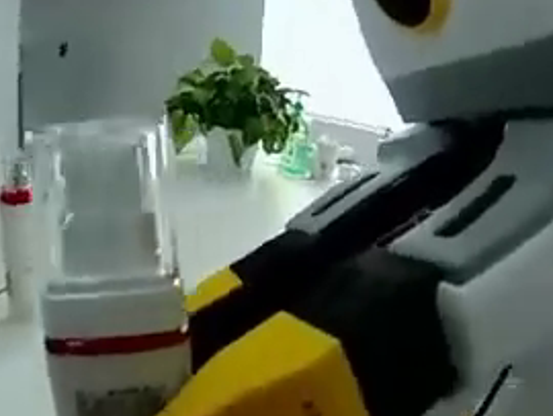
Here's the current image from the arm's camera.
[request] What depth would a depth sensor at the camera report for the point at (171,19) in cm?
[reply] 275.2
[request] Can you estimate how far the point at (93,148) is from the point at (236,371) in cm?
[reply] 4.7
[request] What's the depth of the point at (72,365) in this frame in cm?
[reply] 6.5
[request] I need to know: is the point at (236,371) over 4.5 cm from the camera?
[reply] yes
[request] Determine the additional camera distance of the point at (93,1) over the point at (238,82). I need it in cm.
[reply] 180.0
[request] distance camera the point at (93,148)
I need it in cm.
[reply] 7.3
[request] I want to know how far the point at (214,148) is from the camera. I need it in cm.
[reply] 116.6
